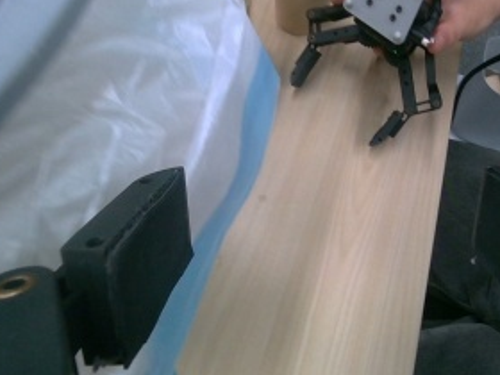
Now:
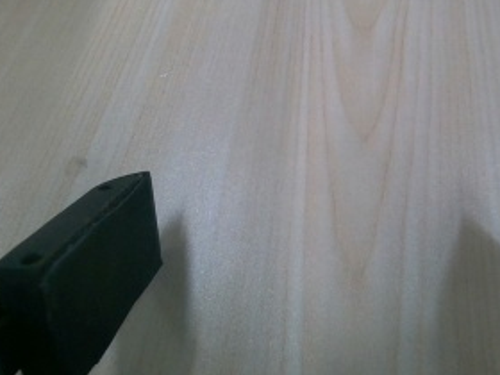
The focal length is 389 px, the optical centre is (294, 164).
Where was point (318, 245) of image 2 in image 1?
[333, 245]
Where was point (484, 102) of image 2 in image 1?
[400, 211]
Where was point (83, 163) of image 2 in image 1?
[264, 198]
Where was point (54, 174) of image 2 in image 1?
[253, 201]
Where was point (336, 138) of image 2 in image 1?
[346, 211]
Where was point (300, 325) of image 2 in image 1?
[323, 266]
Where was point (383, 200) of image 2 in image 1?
[356, 236]
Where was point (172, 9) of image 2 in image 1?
[296, 143]
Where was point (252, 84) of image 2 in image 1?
[322, 184]
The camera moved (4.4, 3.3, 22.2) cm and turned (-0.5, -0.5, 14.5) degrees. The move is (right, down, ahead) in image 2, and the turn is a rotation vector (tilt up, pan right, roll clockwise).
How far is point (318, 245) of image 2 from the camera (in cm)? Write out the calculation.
Match in image 1: (333, 245)
Lens distortion: small
Without the rotation = (333, 245) rotated by (0.5, 0.5, -14.5) degrees = (355, 229)
Disparity in x = 355 − 318 = 37 px
Pixels from centre = 355 − 294 = 61 px
Depth = (focal length × move right − pixels from centre × move ahead) ÷ disparity = (389 × 4.4 − 61 × 22.2) ÷ 37 = (1711.6 − 1354.2) ÷ 37 = 357.4 ÷ 37 = 9.7 cm
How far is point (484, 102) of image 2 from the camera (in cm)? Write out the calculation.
Match in image 1: (400, 211)
Lens distortion: small
Without the rotation = (400, 211) rotated by (0.5, 0.5, -14.5) degrees = (412, 179)
Disparity in y = 179 − 102 = 77 px
Pixels from centre = 179 − 164 = 15 px
Depth = (focal length × move down − pixels from centre × move ahead) ÷ disparity = (389 × 3.3 − 15 × 22.2) ÷ 77 = (1283.7 − 333) ÷ 77 = 950.7 ÷ 77 = 12.3 cm
